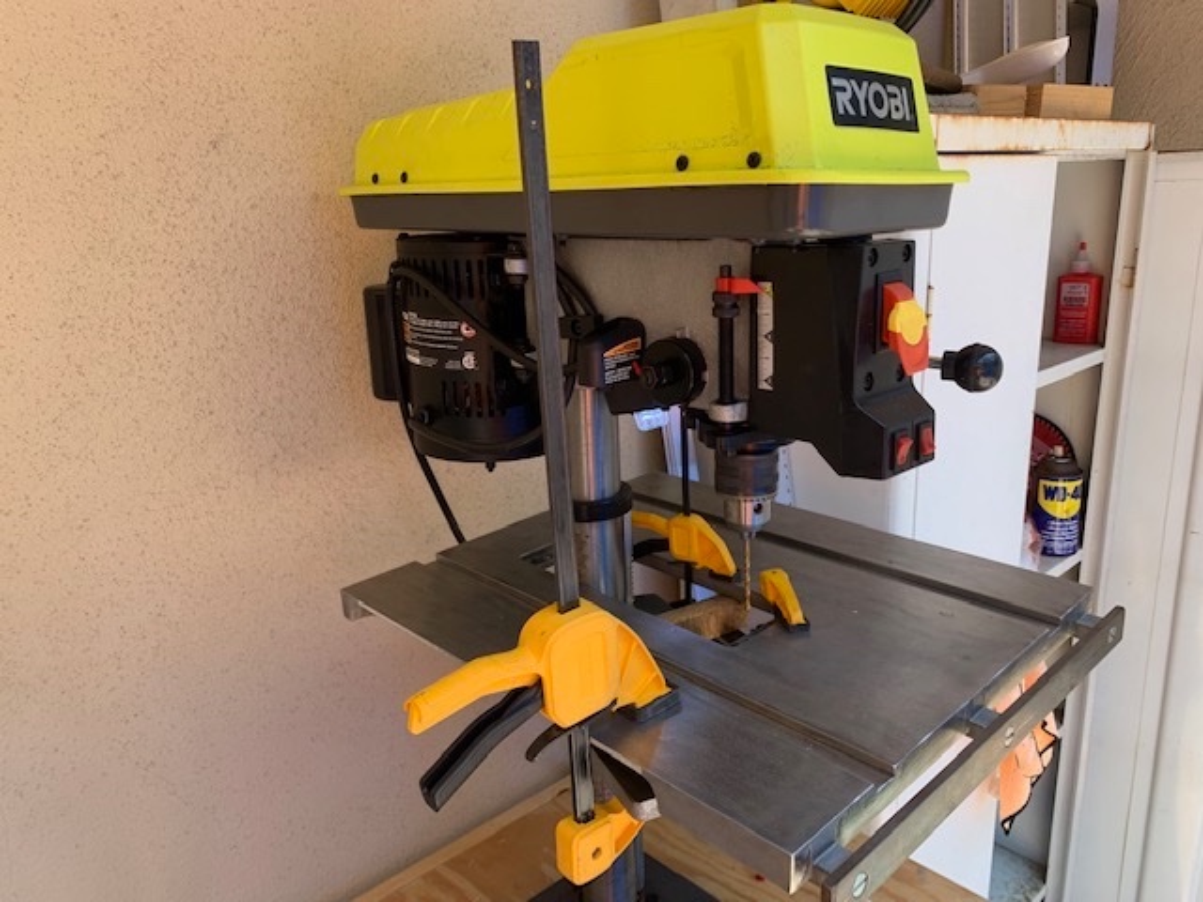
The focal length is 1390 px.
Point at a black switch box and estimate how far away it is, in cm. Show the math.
Location: (833, 354)
Edge pixels: (812, 243), (856, 474)
Size in the image = sqrt((856 - 812)^2 + (474 - 243)^2) = 235 px
True size: about 16.0 cm
Depth = focal length * true size / size in the image = 1390 * 16.0 / 235 = 94.6 cm
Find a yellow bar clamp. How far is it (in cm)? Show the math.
Location: (561, 666)
Edge pixels: (406, 701), (651, 653)
Size in the image = sqrt((651 - 406)^2 + (701 - 653)^2) = 250 px
True size: about 16.4 cm
Depth = focal length * true size / size in the image = 1390 * 16.4 / 250 = 91.2 cm
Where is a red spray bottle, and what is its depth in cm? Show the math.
Location: (1078, 301)
Edge pixels: (1074, 342), (1083, 241)
Size in the image = sqrt((1083 - 1074)^2 + (342 - 241)^2) = 101 px
True size: about 12.6 cm
Depth = focal length * true size / size in the image = 1390 * 12.6 / 101 = 173.4 cm
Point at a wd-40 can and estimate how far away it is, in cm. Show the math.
Location: (1059, 502)
Edge pixels: (1057, 446), (1059, 557)
Size in the image = sqrt((1059 - 1057)^2 + (557 - 446)^2) = 111 px
True size: about 13.7 cm
Depth = focal length * true size / size in the image = 1390 * 13.7 / 111 = 171.6 cm
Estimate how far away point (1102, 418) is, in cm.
170.8
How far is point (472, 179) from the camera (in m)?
1.067
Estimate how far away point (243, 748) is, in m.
1.330
